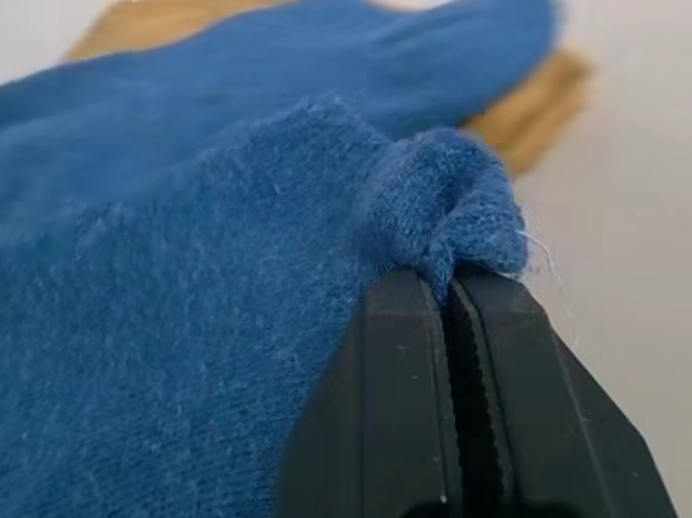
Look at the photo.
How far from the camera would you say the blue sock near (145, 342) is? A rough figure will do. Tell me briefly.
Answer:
It's roughly 12 cm from the lens.
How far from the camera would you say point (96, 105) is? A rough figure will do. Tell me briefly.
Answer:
It's roughly 20 cm from the lens.
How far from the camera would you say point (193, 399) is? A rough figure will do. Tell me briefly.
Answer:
It's roughly 11 cm from the lens.
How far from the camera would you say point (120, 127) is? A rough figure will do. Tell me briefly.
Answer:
It's roughly 19 cm from the lens.
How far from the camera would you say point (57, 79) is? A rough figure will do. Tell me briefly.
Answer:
It's roughly 21 cm from the lens.
